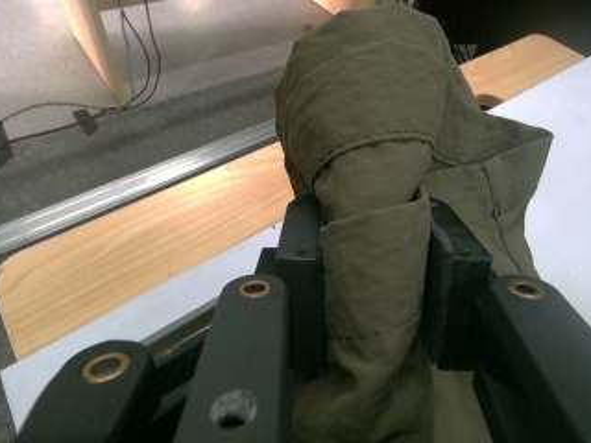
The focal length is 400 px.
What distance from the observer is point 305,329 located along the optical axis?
0.080 metres

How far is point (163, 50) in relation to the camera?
5.784 feet

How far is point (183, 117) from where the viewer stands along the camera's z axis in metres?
1.504

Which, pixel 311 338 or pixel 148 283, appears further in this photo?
pixel 148 283

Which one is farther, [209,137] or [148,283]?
[209,137]

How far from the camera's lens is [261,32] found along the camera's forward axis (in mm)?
1902

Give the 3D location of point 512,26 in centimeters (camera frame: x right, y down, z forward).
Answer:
(70.4, -63.3, 124.6)

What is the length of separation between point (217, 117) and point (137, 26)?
0.383m

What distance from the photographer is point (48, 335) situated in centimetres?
29.7

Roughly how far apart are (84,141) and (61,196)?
246mm

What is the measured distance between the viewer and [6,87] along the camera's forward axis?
5.153 feet

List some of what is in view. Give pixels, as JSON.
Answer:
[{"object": "metal rail", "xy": [106, 207]}]

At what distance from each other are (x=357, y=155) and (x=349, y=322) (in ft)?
0.113

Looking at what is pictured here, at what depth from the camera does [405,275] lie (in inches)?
3.08

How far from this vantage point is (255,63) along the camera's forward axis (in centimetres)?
173.9

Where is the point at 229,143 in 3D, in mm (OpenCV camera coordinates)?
(-227, -276, 1430)

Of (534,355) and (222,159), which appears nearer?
(534,355)

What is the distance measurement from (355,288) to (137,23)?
1554 mm
